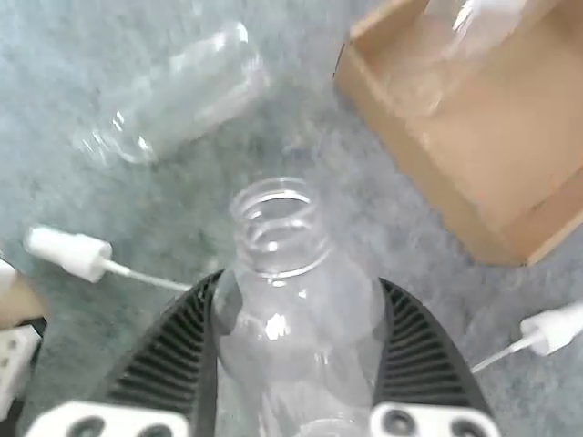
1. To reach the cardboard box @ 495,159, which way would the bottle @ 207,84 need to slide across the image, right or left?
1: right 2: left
1
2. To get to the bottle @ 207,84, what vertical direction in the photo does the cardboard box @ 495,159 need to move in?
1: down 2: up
2
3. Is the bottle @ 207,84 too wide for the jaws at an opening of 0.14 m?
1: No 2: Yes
1
